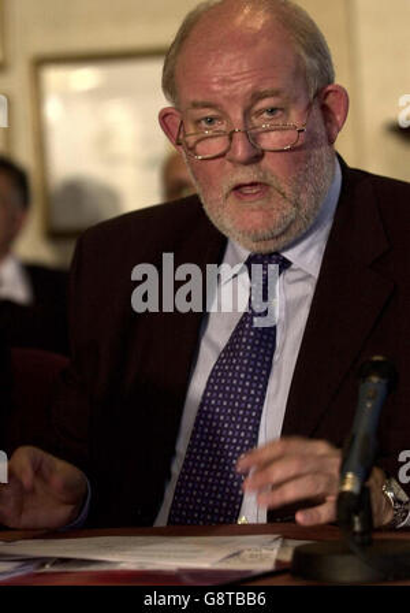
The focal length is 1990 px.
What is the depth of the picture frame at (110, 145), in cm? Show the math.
Endpoints: (73, 56), (73, 237)
Real size ≈ 29.9 cm
Size in pixels = 237 − 56 = 181 px
Depth = focal length × real size / size in pixels = 1990 × 29.9 / 181 = 328.7 cm
